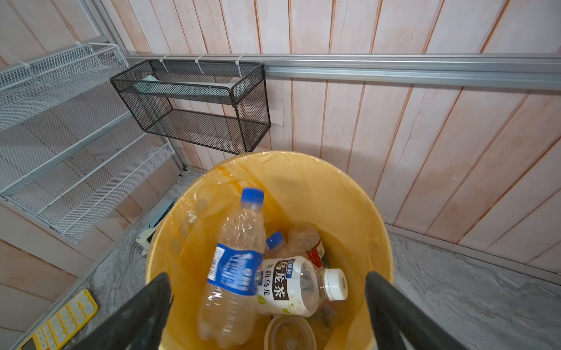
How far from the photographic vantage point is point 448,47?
0.283m

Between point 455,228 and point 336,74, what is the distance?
44.9 cm

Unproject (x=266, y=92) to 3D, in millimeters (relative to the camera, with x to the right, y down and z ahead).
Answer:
(-1, -172, 449)

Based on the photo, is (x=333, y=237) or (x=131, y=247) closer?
(x=333, y=237)

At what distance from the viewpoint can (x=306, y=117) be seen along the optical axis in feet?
1.499

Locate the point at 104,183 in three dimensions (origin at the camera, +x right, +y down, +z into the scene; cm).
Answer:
(-48.1, 3.2, 58.1)

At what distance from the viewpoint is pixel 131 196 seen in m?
0.686

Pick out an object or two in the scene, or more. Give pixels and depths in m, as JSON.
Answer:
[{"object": "bin", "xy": [303, 157], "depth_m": 0.298}]

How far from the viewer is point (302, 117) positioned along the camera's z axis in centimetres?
46.2

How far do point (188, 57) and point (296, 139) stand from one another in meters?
0.310

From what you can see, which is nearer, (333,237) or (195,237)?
(195,237)

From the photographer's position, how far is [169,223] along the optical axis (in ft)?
0.827

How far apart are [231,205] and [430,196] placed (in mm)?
443

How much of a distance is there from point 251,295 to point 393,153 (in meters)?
0.387

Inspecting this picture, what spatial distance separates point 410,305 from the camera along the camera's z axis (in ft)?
0.231

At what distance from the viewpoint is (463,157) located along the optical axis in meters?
0.364

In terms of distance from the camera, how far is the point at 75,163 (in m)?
0.511
